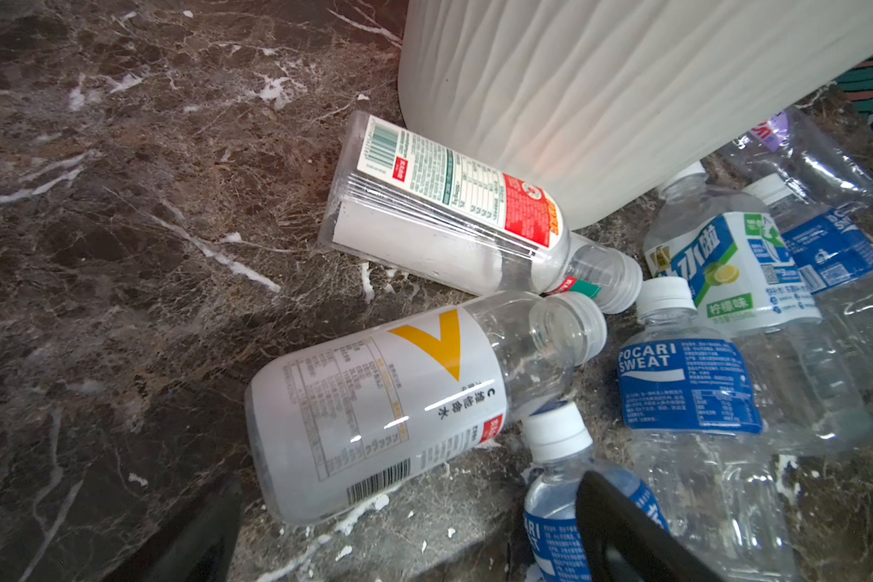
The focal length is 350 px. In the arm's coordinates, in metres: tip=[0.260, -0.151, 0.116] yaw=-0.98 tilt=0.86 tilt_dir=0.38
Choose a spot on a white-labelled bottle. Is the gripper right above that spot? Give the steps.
White-labelled bottle: at (366, 407)
Where the gripper would land: (376, 477)
Gap right in the image ≈ -0.006 m
Gap up in the image ≈ 0.023 m
Image right, in the arm's axes = (cos(yaw), sin(yaw)) = (cos(-0.98), sin(-0.98)) = (0.557, -0.830)
Image up, in the arm's axes = (-sin(yaw), cos(yaw)) = (0.830, 0.557)
Move = gap right · image right + gap up · image up = -0.006 · (0.557, -0.830) + 0.023 · (0.830, 0.557) = (0.016, 0.018) m
Goal = tip + move = (0.260, -0.151) + (0.016, 0.018) = (0.276, -0.133) m
Length of the move = √(0.016² + 0.018²) = 0.024 m
Lined up (within 0.02 m)? 0.024 ≥ 0.02, so no
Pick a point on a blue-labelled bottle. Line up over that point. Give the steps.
Blue-labelled bottle: at (555, 430)
Where the gripper would land: (376, 477)
Gap right in the image ≈ 0.094 m
Gap up in the image ≈ 0.015 m
Image right, in the arm's axes = (cos(yaw), sin(yaw)) = (cos(-0.98), sin(-0.98)) = (0.557, -0.830)
Image up, in the arm's axes = (-sin(yaw), cos(yaw)) = (0.830, 0.557)
Move = gap right · image right + gap up · image up = 0.094 · (0.557, -0.830) + 0.015 · (0.830, 0.557) = (0.065, -0.070) m
Goal = tip + move = (0.260, -0.151) + (0.065, -0.070) = (0.325, -0.221) m
Length of the move = √(0.065² + (-0.070)²) = 0.096 m
Already lined up (within 0.02 m)? 0.096 ≥ 0.02, so no
